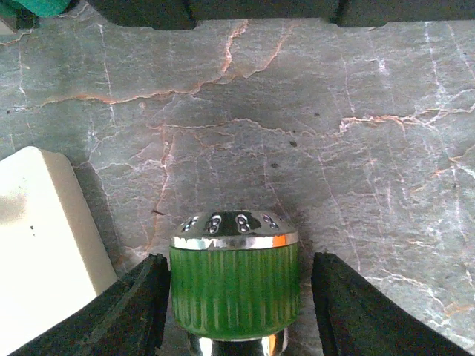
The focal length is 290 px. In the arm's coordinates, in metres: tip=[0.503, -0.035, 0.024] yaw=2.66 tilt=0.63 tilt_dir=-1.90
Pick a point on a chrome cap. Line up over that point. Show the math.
Chrome cap: pixel (231, 231)
Spot straight below the gripper: (244, 282)
Gap right in the picture: about -0.001 m
Gap up in the picture: about 0.017 m
Picture right, in the arm's axes = (cos(yaw), sin(yaw)) = (cos(2.66), sin(2.66)) = (-0.886, 0.463)
Picture up, in the arm's axes = (-sin(yaw), cos(yaw)) = (-0.463, -0.886)
Move = gap right * picture right + gap up * picture up = -0.001 * (-0.886, 0.463) + 0.017 * (-0.463, -0.886) = (-0.007, -0.016) m
Goal = tip + move = (0.503, -0.035) + (-0.007, -0.016) = (0.496, -0.051) m
Distance to move = sqrt((-0.007)^2 + (-0.016)^2) = 0.017 m
Lined up before moving (within 0.02 m)? 0.017 < 0.02, so yes
